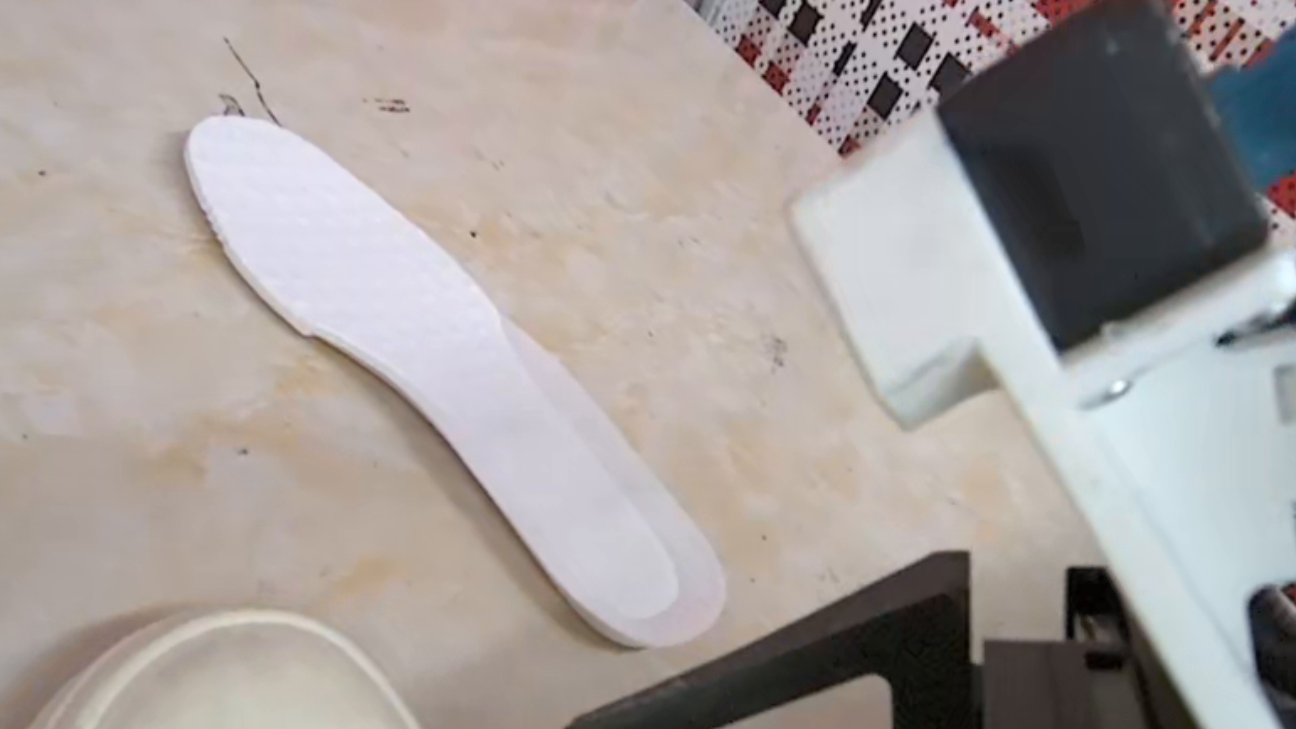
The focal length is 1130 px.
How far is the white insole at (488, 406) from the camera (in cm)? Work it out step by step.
Real size ≈ 23.9 cm
Edges: (203, 123), (708, 625)
Size in the image = sqrt((708 - 203)^2 + (625 - 123)^2) = 712 px
Depth = focal length * real size / size in the image = 1130 * 23.9 / 712 = 37.9 cm
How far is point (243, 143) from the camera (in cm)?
40.2
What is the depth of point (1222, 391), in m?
0.126
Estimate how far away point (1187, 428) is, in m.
0.127
